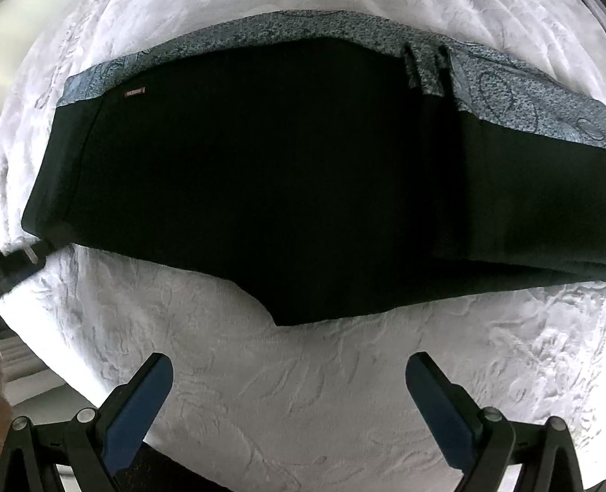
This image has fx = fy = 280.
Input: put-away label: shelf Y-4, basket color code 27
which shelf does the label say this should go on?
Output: shelf Y-4
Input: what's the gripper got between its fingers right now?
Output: nothing, it's empty
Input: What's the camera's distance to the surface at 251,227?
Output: 14.8 cm
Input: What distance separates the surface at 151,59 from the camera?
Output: 15.7 cm
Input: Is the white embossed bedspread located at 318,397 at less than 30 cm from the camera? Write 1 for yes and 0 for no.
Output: 1
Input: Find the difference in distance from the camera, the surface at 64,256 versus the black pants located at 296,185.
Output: 3.6 cm
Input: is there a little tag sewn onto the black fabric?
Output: yes, there's a small tag near its upper left.
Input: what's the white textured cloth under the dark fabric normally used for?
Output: covering a bed or surface
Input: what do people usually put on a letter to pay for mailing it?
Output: a postage stamp
